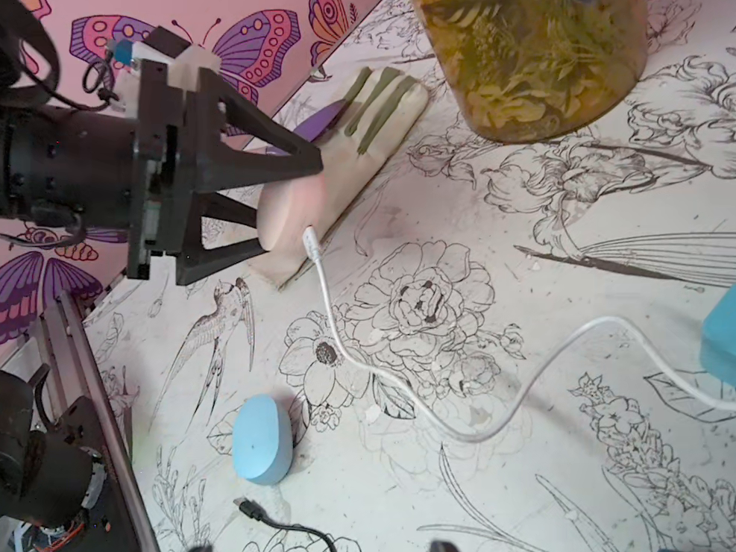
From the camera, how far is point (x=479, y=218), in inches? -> about 15.7 in
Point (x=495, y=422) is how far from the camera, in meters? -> about 0.308 m
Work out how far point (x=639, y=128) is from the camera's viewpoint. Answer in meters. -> about 0.381 m
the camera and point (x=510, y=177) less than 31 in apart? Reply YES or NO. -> YES
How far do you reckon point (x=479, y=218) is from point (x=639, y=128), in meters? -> about 0.121 m
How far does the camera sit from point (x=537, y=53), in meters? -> about 0.363 m
